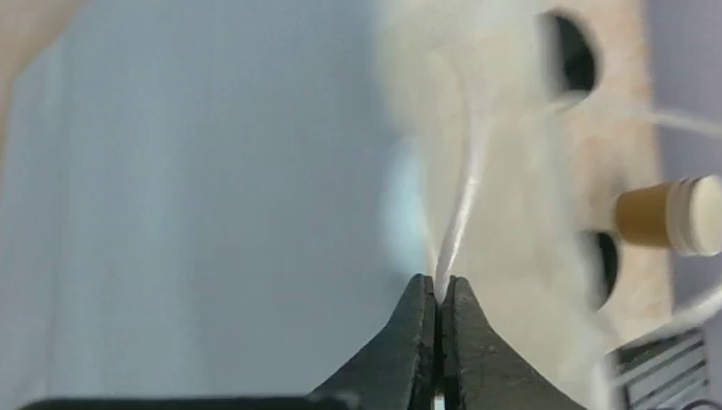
- Identify whichever of the point at column 19, row 119 and the point at column 622, row 196 lies farther from the camera.
- the point at column 622, row 196
- quick check: the point at column 17, row 113 or the point at column 632, row 282 closer to cam?
- the point at column 17, row 113
- Estimate the camera's range to the point at column 642, row 168.
- 765 mm
- Range to the point at column 667, row 73?
- 809 mm
- Give the depth of the point at column 639, row 281 relative to the camera.
- 745 mm
- What is the Euclidean distance between the point at column 622, row 196 and the point at column 639, row 281?
- 122 mm
